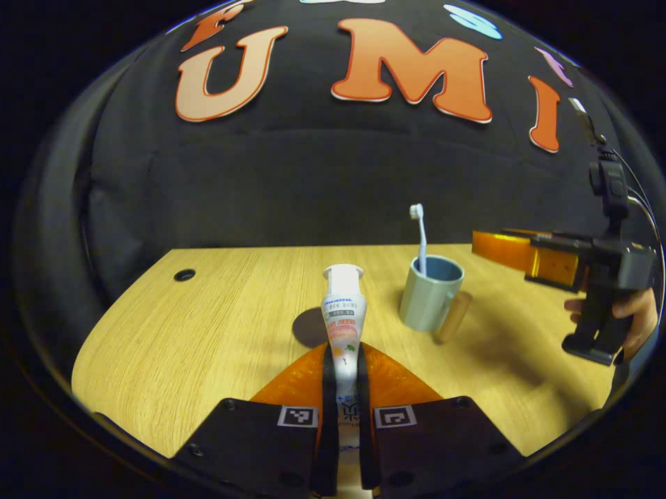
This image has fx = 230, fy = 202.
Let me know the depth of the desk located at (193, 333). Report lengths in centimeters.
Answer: roughly 27.7 centimeters
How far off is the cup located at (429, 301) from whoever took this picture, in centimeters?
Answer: roughly 28.0 centimeters
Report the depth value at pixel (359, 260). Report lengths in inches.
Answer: roughly 20.5 inches
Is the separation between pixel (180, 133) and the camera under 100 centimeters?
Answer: yes
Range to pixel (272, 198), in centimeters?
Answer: roughly 53.3 centimeters
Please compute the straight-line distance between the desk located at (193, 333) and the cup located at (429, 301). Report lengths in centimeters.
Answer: roughly 36.4 centimeters
